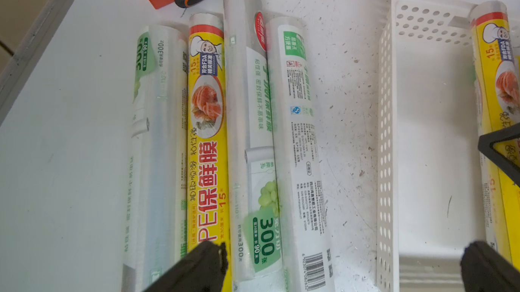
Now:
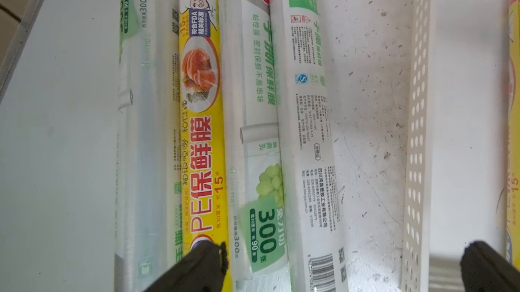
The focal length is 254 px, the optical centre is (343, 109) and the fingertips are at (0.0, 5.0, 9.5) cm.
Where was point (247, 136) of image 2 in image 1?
[250, 157]
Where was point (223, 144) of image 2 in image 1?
[227, 165]
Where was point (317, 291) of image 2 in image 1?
[310, 284]
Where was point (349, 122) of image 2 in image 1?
[331, 146]
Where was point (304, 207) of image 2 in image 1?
[298, 214]
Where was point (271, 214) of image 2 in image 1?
[270, 222]
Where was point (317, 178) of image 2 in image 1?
[308, 190]
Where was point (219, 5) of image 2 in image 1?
[225, 50]
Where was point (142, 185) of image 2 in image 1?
[154, 201]
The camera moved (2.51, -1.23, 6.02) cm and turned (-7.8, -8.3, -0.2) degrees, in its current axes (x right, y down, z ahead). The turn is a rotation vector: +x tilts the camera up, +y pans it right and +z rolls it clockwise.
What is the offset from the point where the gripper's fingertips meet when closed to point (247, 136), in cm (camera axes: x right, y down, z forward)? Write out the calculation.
In image 1: (250, 157)
Lens distortion: small
With the camera's turn undone = (250, 157) rotated by (7.8, 8.3, 0.2) degrees = (291, 120)
Shift in x = 291 - 247 = 44 px
Pixels from centre = 291 - 343 = -52 px
Depth = (focal length * move right - pixels from centre * move ahead) / shift = (254 * 2.51 - (-52) * 6.02) / 44 = (637.54 - (-313.04)) / 44 = 950.58 / 44 = 21.6 cm
Right of the camera = (x - centre x) * depth / focal length = (247 - 343) * 21.6 / 254 = -8.2 cm
Down from the camera = (y - centre y) * depth / focal length = (136 - 109) * 21.6 / 254 = 2.3 cm
From the fingertips = (right, down, depth) - fingertips = (-8.2, 2.3, 21.6) - (0.0, 5.0, 9.5) = (-8.2, -2.7, 12.1) cm
Is that point where the fingertips would close? no
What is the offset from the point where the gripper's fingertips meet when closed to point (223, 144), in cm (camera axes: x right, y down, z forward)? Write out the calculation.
In image 1: (227, 165)
Lens distortion: small
With the camera's turn undone = (227, 165) rotated by (7.8, 8.3, 0.2) degrees = (271, 127)
Shift in x = 271 - 223 = 48 px
Pixels from centre = 271 - 343 = -72 px
Depth = (focal length * move right - pixels from centre * move ahead) / shift = (254 * 2.51 - (-72) * 6.02) / 48 = (637.54 - (-433.44)) / 48 = 1070.98 / 48 = 22.3 cm
Right of the camera ~ -10.6 cm
Down from the camera ~ 2.9 cm
From the fingertips = (right, down, depth) - fingertips = (-10.6, 2.9, 22.3) - (0.0, 5.0, 9.5) = (-10.6, -2.1, 12.8) cm
Is that point where the fingertips would close? no
